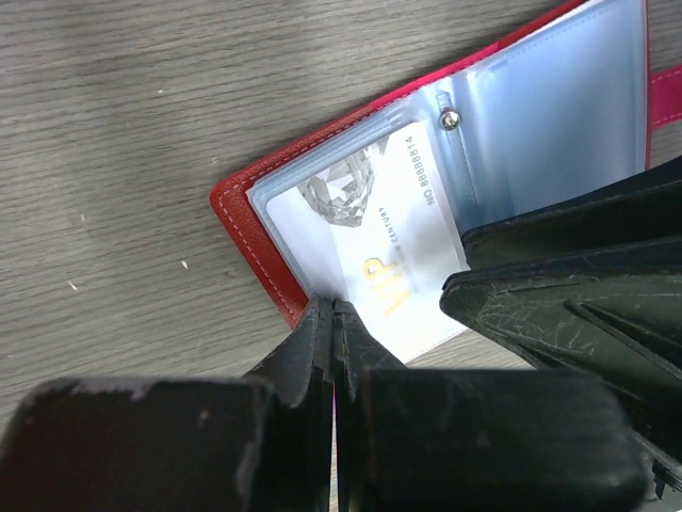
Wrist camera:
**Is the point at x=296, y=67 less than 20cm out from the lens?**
yes

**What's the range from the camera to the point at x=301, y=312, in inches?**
6in

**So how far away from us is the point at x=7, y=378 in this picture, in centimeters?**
14cm

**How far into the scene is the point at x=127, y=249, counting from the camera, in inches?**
5in

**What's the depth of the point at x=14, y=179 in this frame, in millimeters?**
116mm

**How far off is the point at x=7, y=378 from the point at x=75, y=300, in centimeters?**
4cm

